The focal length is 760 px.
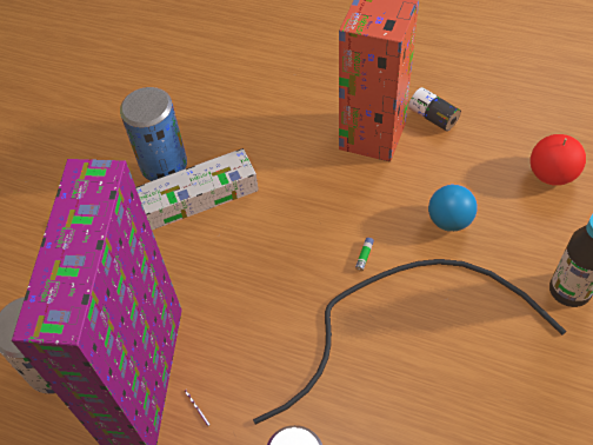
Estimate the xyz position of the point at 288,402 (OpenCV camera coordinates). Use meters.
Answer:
(-0.009, 0.197, 0.832)

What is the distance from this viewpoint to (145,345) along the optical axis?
754 millimetres

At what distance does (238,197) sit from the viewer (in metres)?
0.994

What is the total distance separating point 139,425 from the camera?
2.443 ft

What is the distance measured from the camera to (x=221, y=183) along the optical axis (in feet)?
3.166

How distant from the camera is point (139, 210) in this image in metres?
0.715

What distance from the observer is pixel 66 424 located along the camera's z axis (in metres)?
0.833

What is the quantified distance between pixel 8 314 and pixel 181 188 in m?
0.276

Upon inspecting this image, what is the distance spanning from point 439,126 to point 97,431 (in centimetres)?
58.9

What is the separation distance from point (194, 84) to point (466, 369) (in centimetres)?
56.2

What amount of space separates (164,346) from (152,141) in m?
0.266

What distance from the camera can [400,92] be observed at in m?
0.933

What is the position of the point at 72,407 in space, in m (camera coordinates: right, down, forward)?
(-0.211, 0.174, 0.695)

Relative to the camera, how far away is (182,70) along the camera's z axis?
1133mm

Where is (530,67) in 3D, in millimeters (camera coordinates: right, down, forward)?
(323, -215, 1097)

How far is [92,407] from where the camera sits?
2.260 feet
